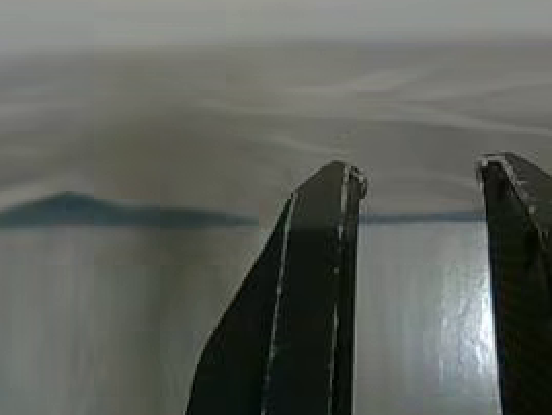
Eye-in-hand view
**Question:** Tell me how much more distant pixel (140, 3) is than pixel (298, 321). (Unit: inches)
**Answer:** Approx. 10 in

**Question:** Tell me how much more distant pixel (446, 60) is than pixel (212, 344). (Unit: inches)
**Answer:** Approx. 9 in

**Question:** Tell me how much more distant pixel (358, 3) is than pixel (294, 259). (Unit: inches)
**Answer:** Approx. 9 in

